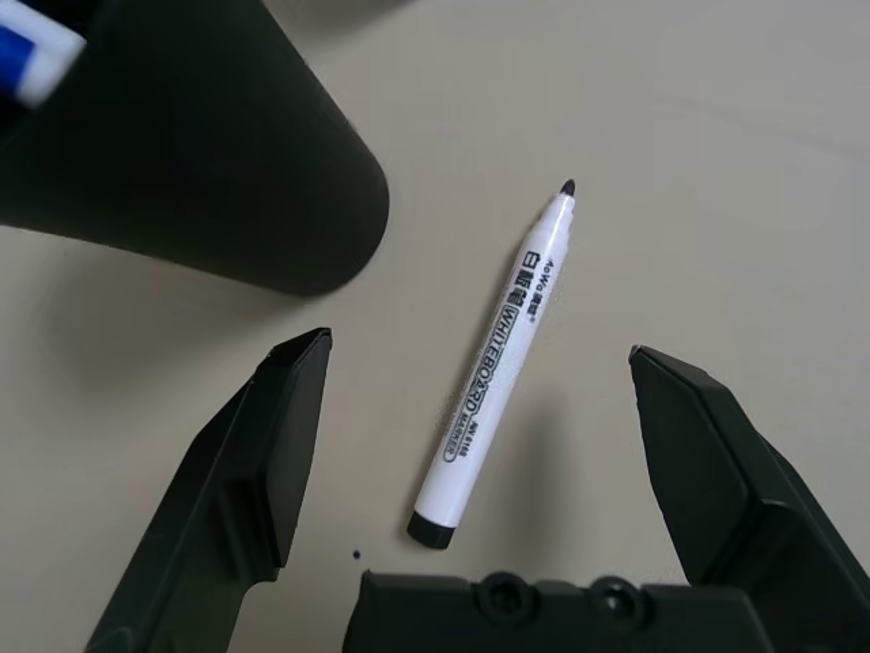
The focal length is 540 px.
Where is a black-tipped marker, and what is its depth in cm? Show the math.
Position in the image: (494, 370)
Endpoints: (424, 544), (571, 179)
Size in the image = √((571 - 424)² + (544 - 179)²) = 393 px
Physical size ≈ 12.0 cm
Depth = focal length × physical size / size in the image = 540 × 12.0 / 393 = 16.5 cm
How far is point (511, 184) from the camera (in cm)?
17.4
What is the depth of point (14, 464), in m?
0.228
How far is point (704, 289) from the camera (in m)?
0.152
